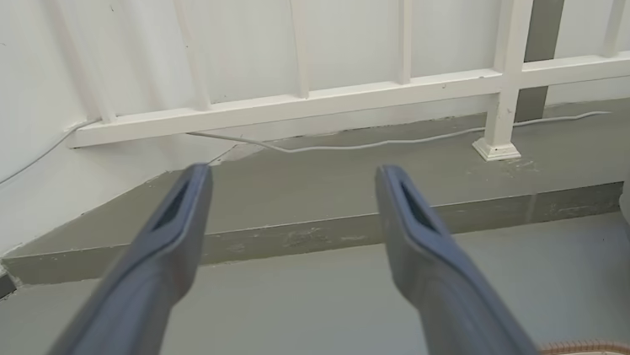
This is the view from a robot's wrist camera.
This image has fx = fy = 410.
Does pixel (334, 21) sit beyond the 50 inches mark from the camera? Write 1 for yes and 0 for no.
0
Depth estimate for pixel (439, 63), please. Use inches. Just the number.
41.0
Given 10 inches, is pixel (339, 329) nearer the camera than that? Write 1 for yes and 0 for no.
0
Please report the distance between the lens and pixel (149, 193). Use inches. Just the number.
35.0
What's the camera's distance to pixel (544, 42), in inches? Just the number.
38.7
